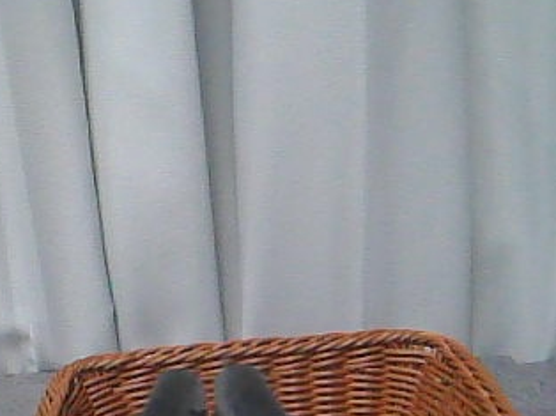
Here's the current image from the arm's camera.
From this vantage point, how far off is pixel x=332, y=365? About 0.530 m.
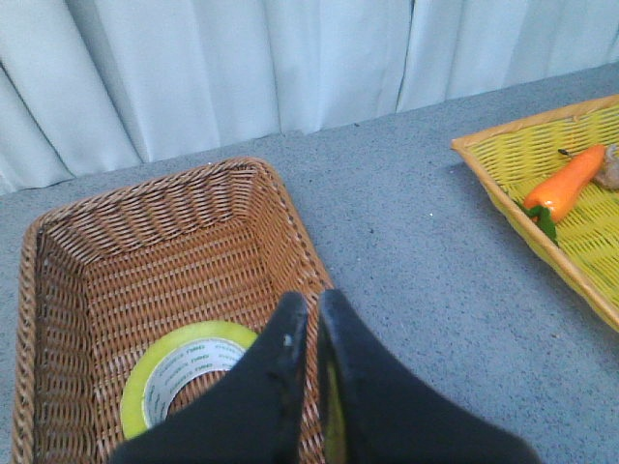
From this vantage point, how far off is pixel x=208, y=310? About 0.439 m.
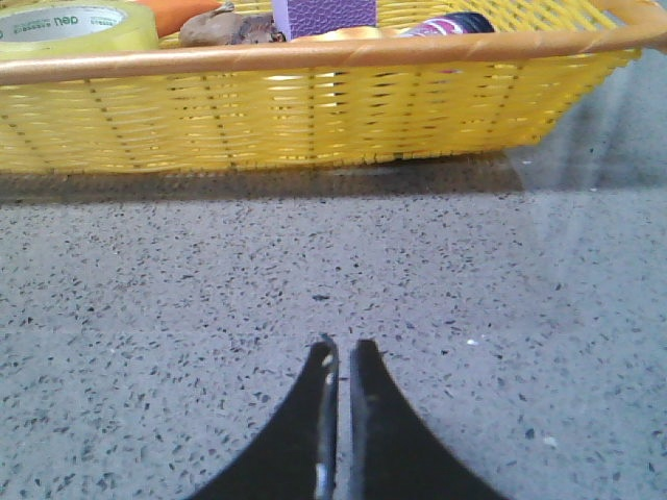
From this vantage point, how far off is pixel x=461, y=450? About 0.145 m.
